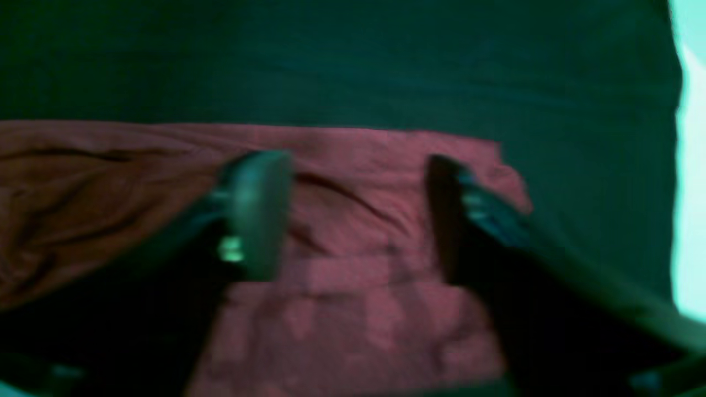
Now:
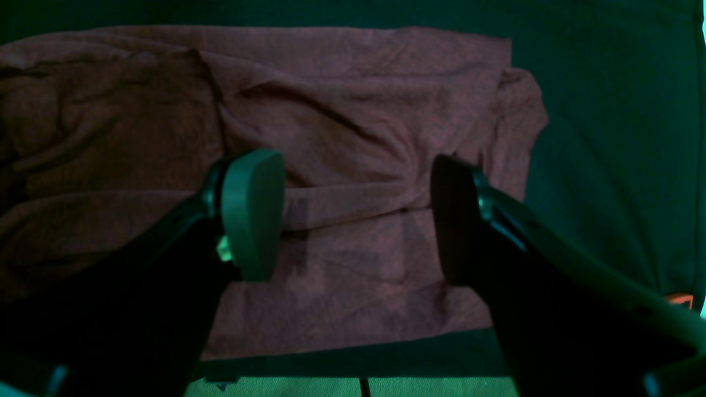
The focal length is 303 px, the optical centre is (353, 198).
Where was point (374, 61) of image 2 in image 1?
[389, 157]
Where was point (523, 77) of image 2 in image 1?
[511, 172]
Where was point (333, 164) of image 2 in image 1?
[352, 238]
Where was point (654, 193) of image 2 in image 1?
[626, 269]
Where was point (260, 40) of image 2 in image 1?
[298, 137]
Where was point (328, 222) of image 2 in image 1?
[346, 287]
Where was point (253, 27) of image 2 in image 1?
[294, 127]
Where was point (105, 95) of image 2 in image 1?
[173, 179]
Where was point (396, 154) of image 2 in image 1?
[405, 231]
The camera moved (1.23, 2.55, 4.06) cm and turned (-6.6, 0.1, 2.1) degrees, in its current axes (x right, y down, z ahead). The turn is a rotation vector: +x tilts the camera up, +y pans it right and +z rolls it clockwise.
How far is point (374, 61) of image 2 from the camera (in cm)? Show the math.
Same point in image 1: (389, 157)
Lens distortion: small
Without the rotation = (389, 157) rotated by (6.6, -0.1, -2.1) degrees = (387, 119)
Disparity in y = 119 − 61 = 58 px
Pixels from centre = 119 − 198 = -79 px
Depth = (focal length × move down − pixels from centre × move ahead) / disparity = (303 × 2.55 − (-79) × 4.06) / 58 = (772.65 − (-320.74)) / 58 = 1093.39 / 58 = 18.9 cm
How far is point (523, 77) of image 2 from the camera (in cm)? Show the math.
Same point in image 1: (511, 172)
Lens distortion: small
Without the rotation = (511, 172) rotated by (6.6, -0.1, -2.1) degrees = (511, 130)
Disparity in y = 130 − 77 = 53 px
Pixels from centre = 130 − 198 = -68 px
Depth = (focal length × move down − pixels from centre × move ahead) / disparity = (303 × 2.55 − (-68) × 4.06) / 53 = (772.65 − (-276.08)) / 53 = 1048.73 / 53 = 19.8 cm
